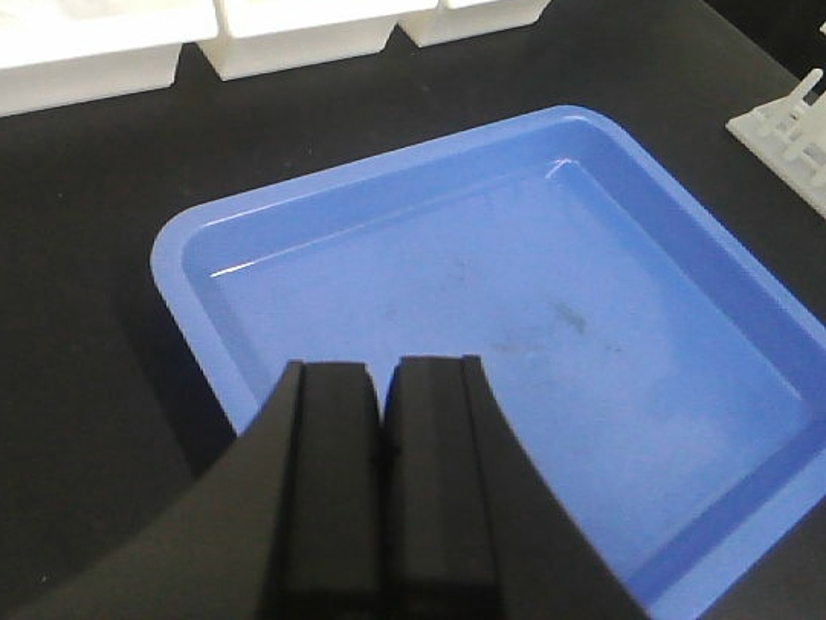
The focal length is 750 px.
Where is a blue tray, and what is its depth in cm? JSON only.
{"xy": [675, 394], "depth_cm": 40.8}
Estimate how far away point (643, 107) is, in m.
0.595
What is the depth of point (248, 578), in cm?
6.2
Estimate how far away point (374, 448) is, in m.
0.091
